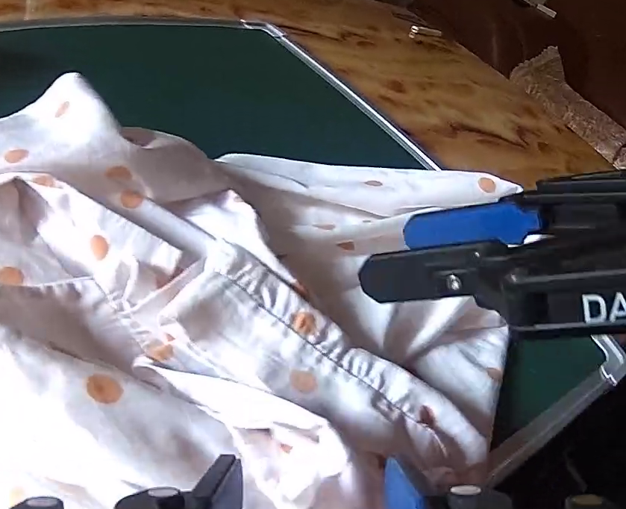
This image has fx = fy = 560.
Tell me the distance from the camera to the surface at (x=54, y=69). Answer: 0.45m
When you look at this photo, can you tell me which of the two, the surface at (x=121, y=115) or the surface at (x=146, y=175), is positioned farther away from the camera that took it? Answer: the surface at (x=121, y=115)
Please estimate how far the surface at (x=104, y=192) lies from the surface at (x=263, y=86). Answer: 0.32m
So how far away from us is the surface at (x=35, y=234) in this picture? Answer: 0.25m
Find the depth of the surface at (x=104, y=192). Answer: 0.26m
